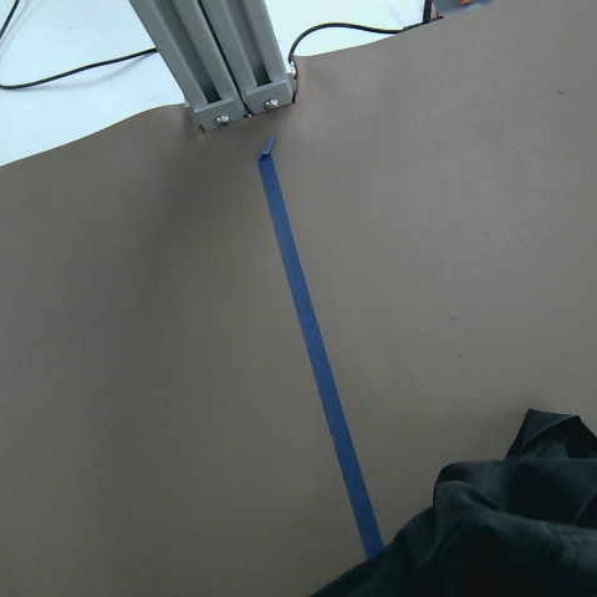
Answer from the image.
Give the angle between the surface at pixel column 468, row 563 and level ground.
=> 40°
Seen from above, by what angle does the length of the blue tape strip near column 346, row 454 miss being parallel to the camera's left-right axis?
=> 76°
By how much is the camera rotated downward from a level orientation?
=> 70°
